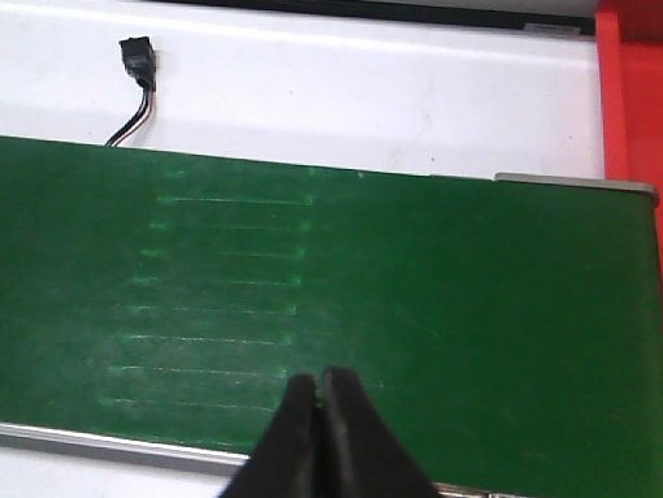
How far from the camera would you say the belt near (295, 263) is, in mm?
307 mm
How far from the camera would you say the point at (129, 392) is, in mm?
281 mm
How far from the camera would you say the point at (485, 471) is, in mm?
262 mm
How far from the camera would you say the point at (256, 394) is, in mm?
279 mm
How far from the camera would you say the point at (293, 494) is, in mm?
75 mm
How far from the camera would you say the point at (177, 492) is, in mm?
326 mm
